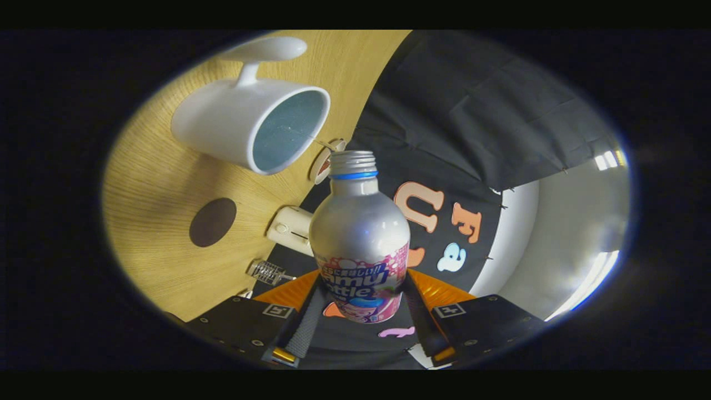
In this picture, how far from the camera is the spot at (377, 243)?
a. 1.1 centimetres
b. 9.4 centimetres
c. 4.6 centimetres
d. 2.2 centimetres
b
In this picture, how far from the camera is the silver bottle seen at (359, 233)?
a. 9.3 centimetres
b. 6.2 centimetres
a
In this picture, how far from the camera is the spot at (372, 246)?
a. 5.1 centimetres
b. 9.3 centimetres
b
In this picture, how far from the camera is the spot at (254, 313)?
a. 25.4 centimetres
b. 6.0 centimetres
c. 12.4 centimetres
b
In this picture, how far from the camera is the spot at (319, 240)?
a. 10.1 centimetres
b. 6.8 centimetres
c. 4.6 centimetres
a
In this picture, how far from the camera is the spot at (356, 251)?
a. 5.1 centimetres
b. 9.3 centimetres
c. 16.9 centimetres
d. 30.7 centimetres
b
